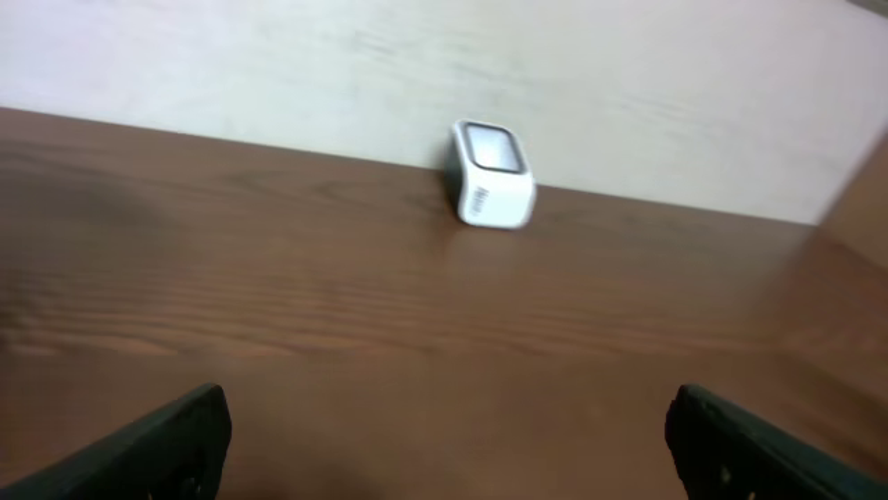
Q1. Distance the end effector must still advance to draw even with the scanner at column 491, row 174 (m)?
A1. I'd say 0.410 m.

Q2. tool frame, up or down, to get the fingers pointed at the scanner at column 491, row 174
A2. Go down.

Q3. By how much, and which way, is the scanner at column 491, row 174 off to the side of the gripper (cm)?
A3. Probably 4.9 cm right.

